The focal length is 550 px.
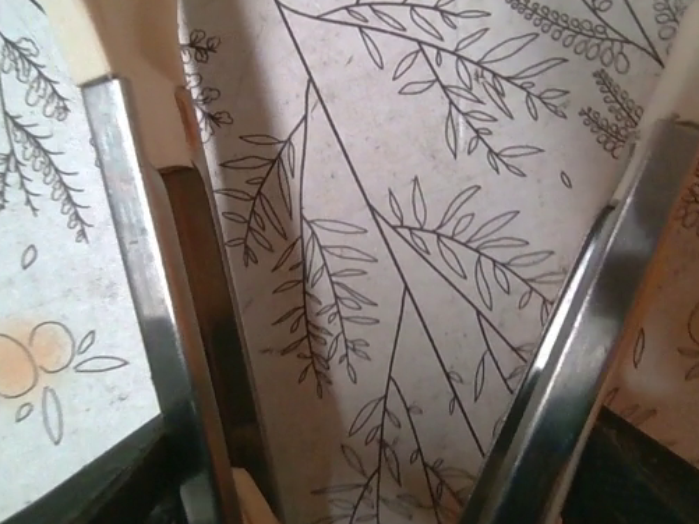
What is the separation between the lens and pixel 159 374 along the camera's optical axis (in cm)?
8.1

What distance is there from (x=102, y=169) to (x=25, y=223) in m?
0.032

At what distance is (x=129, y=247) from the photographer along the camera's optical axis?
7.9cm

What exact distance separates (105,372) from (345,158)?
0.060 meters

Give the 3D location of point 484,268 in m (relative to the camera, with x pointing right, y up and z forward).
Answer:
(0.024, -0.001, 0.095)

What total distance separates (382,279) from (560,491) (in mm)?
43

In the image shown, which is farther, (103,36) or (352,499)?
(352,499)

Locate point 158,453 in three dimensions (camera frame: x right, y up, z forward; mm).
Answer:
(-27, -27, 78)

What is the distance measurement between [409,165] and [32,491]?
0.095m

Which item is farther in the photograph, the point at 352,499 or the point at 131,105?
the point at 352,499

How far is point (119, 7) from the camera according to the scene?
0.080 metres

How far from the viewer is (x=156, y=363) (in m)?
0.081

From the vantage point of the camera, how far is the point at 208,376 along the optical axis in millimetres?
83

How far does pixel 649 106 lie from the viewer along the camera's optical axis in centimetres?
8.9

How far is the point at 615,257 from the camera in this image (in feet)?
0.257

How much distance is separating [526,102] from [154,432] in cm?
7.9

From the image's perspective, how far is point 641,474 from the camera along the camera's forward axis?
6.7cm

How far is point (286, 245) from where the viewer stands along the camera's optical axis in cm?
9.7

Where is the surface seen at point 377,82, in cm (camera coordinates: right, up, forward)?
(0.5, 3.1, 9.2)
